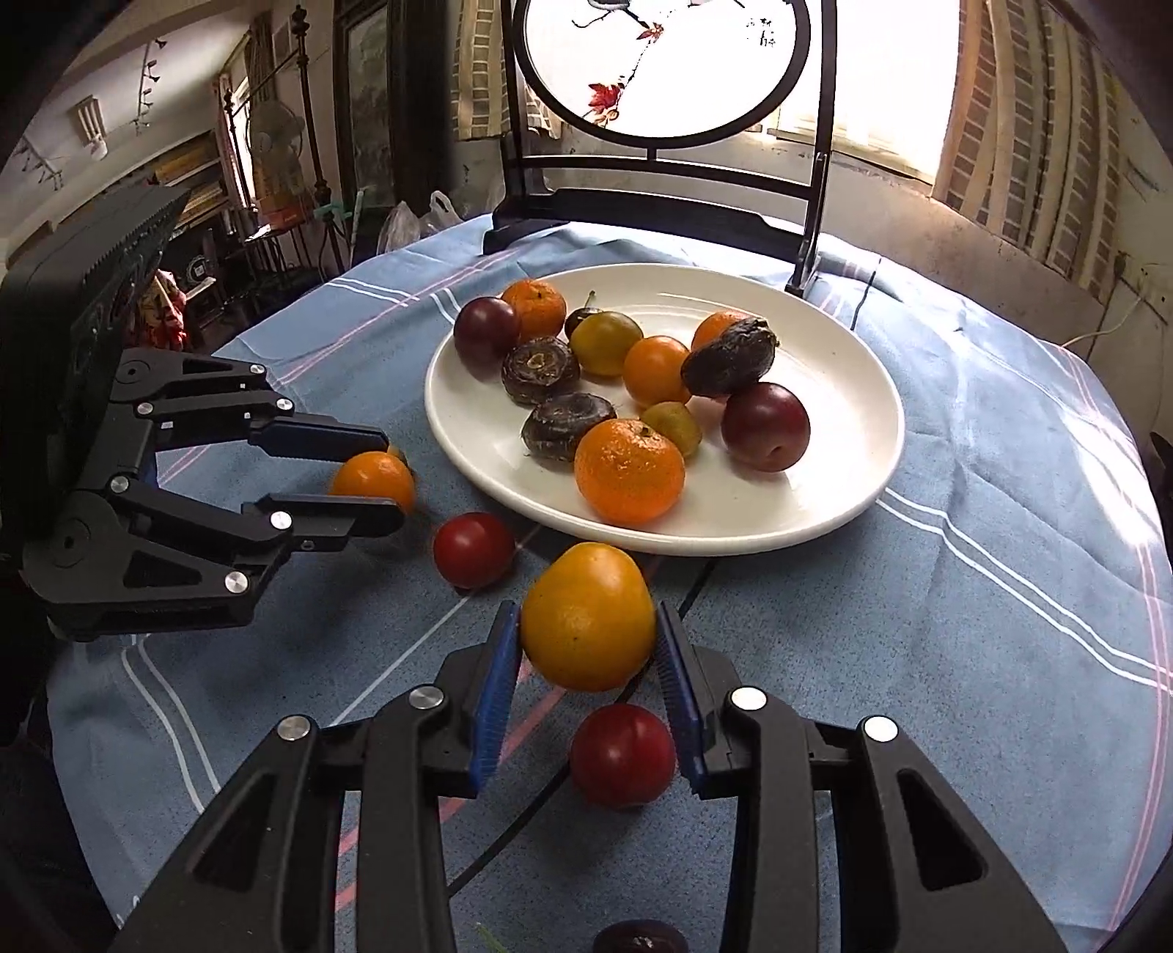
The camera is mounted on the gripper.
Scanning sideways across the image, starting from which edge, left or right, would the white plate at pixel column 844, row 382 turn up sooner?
Right.

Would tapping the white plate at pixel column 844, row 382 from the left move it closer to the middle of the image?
No.

